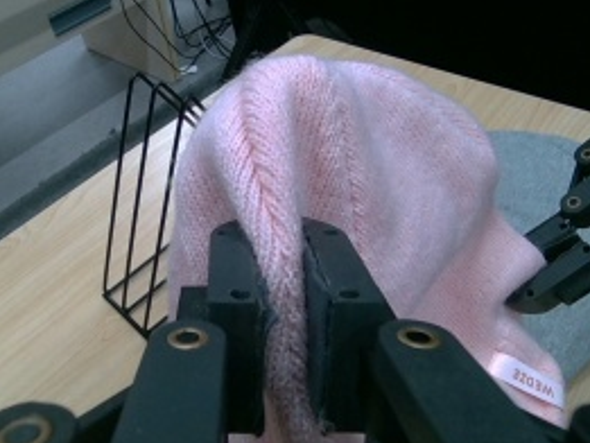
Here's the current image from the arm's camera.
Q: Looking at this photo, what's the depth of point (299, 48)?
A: Roughly 70.8 cm.
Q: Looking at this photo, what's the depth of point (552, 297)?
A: Roughly 21.8 cm.
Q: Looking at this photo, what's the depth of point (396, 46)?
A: Roughly 147.5 cm.
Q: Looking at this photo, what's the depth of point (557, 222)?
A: Roughly 22.7 cm.
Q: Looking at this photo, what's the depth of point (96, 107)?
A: Roughly 169.6 cm.
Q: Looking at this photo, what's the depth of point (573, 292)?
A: Roughly 21.7 cm.
